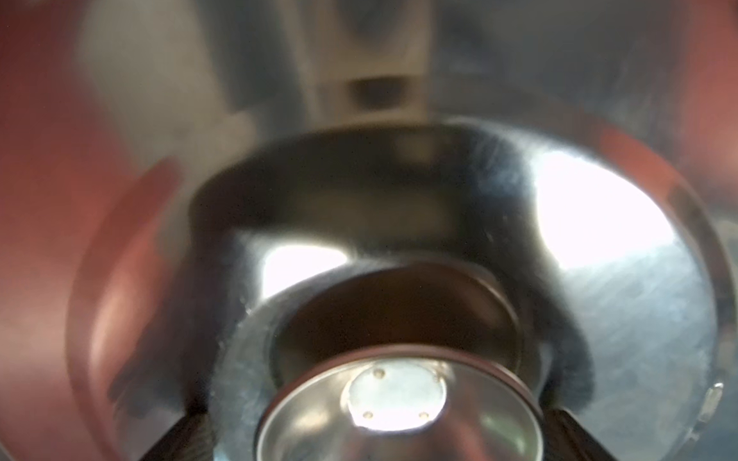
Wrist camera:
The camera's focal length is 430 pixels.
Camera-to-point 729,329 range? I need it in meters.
0.101 m.
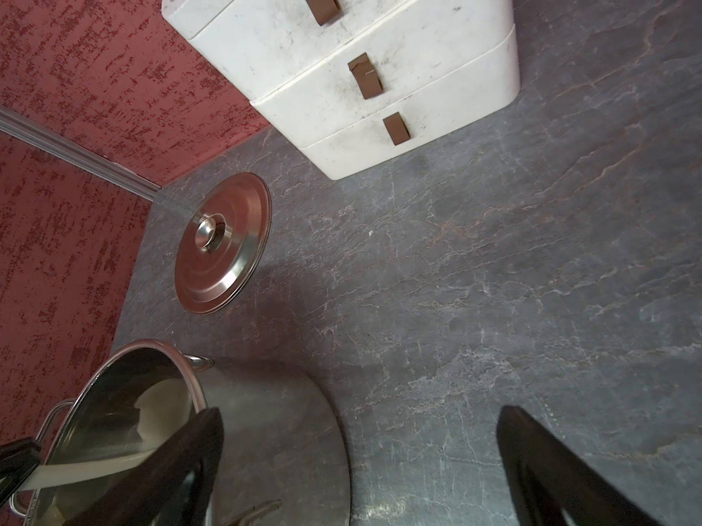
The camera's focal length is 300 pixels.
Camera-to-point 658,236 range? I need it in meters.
0.231 m.
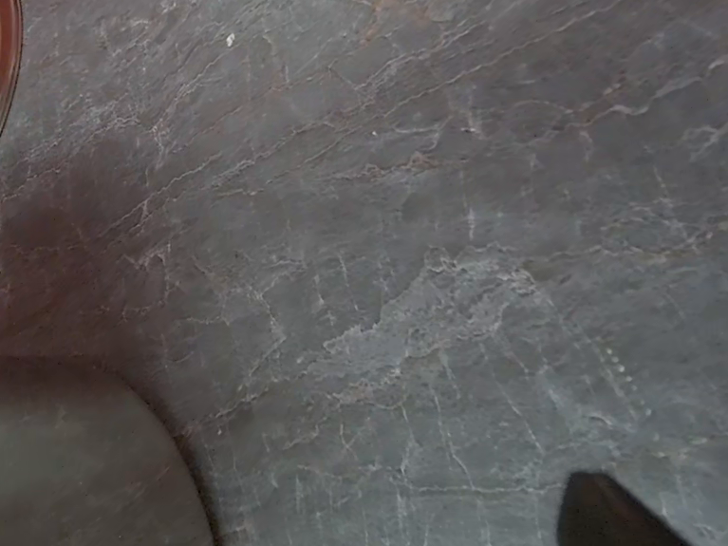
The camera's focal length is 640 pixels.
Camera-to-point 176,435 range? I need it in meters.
0.339 m.
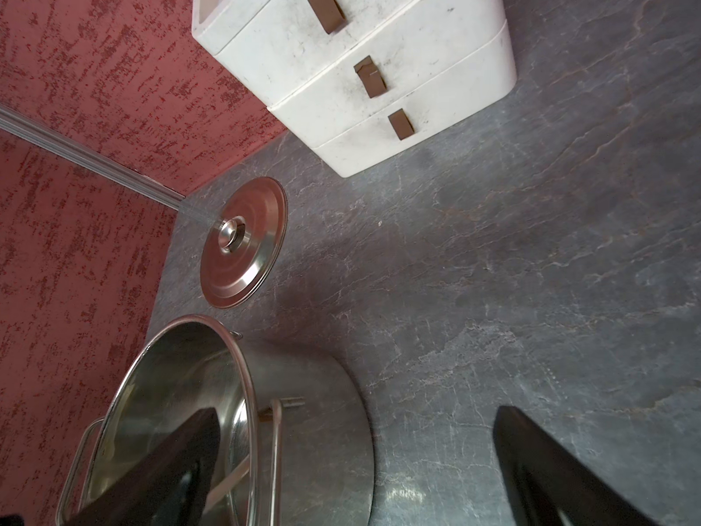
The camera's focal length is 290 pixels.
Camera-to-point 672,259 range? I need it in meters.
0.230 m.
